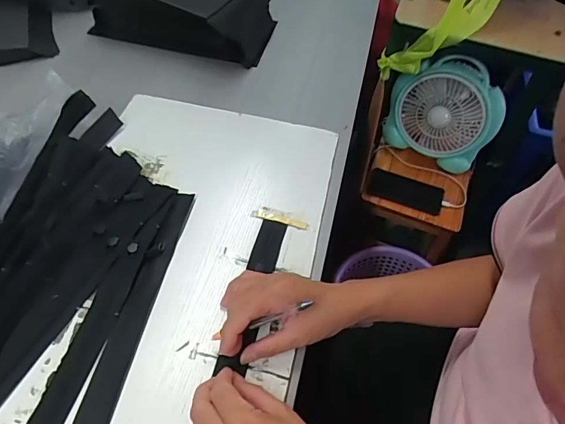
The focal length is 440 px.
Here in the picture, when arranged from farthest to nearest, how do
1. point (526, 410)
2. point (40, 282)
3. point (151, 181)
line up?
point (151, 181)
point (40, 282)
point (526, 410)

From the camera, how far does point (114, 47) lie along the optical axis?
0.765 m

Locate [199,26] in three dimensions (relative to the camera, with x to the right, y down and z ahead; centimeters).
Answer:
(-12.7, -28.4, 67.2)

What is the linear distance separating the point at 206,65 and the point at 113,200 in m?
0.360

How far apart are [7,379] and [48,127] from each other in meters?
0.273

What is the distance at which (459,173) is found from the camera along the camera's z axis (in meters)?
1.029

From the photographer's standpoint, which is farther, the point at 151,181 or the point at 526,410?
the point at 151,181

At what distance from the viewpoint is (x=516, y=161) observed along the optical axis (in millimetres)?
1120

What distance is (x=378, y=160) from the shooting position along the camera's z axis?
1046mm

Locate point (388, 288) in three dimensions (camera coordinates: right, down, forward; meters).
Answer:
(0.111, 0.080, 0.458)

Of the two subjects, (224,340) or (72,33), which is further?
(72,33)

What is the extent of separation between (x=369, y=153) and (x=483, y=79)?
10.74 inches

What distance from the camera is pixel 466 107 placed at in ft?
3.092

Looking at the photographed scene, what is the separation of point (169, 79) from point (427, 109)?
1.811 feet

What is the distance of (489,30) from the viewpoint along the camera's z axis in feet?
2.633

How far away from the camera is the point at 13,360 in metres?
0.415

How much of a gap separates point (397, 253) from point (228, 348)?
738mm

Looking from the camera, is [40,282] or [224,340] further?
[40,282]

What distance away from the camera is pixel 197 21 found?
668 millimetres

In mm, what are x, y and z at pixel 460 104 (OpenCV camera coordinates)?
(382, -229, 942)

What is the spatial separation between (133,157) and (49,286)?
0.197 m

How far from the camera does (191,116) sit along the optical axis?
0.648 meters

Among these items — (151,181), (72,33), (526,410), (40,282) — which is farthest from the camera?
(72,33)
